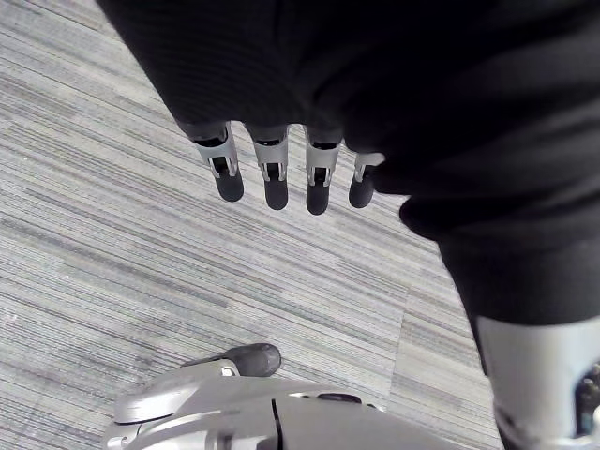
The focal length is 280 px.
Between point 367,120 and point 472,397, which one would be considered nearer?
point 367,120

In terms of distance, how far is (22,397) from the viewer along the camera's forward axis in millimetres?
417

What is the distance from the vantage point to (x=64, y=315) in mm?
457

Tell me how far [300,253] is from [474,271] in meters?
0.511

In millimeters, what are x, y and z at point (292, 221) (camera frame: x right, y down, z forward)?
(-44, -34, 590)

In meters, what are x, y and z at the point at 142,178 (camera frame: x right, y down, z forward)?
(-0.328, -0.115, 0.540)

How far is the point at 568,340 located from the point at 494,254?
0.027m

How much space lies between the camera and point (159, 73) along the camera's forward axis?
75mm

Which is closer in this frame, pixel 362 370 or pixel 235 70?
pixel 235 70

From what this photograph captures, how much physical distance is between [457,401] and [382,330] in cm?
20.4

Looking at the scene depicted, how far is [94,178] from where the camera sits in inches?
20.48

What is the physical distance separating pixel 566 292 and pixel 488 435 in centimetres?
70.0

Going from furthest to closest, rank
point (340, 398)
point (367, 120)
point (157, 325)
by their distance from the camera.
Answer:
point (157, 325) > point (340, 398) > point (367, 120)

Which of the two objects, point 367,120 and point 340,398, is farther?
point 340,398

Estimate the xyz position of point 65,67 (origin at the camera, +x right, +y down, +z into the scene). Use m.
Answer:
(-0.508, -0.348, 0.561)

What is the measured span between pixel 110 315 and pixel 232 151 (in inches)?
18.96

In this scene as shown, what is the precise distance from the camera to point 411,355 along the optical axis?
575mm

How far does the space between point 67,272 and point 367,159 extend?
562 millimetres

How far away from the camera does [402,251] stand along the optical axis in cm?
63.2

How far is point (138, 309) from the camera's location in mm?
484

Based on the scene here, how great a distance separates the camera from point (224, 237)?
1.799ft

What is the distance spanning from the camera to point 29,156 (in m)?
0.504

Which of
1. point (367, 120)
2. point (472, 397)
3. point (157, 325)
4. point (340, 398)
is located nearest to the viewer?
point (367, 120)
